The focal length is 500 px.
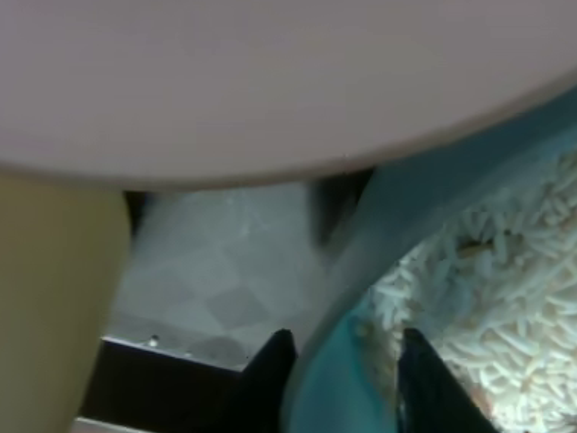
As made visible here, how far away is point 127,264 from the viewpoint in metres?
0.116

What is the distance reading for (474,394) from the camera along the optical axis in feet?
0.311

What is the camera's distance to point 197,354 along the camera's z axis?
0.136 metres

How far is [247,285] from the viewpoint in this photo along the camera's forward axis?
120mm

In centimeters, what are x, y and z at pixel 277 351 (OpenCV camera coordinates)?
(-0.1, 2.2, 8.3)

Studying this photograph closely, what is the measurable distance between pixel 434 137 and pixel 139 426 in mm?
126

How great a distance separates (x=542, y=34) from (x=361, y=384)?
0.071 metres

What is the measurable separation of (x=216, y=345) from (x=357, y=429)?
0.174 ft

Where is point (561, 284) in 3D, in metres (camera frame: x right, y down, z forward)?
(0.049, 0.012, 0.085)

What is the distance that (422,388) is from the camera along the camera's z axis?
0.070 m

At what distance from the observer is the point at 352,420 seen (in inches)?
3.53

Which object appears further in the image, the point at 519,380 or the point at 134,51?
the point at 519,380

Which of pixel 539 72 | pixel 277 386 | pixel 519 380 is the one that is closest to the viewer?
pixel 539 72

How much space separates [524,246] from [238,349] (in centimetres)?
7.9

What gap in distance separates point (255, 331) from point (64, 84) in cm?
8.8

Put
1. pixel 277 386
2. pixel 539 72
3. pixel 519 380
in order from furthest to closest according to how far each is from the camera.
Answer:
pixel 519 380, pixel 277 386, pixel 539 72

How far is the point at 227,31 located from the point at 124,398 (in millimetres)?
112

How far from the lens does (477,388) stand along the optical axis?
0.094 m

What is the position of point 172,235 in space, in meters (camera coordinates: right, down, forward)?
(-0.025, 0.004, 0.113)

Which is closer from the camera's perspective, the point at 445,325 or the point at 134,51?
the point at 134,51

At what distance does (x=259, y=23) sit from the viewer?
2.42 inches

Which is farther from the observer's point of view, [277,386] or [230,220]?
[230,220]

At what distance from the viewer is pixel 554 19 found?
41mm
